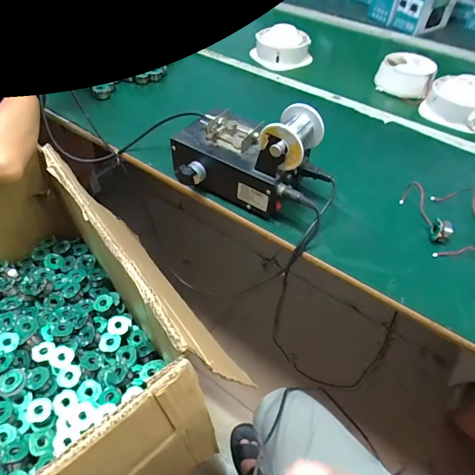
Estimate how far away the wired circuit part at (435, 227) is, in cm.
53.5
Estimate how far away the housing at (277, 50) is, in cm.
89.4
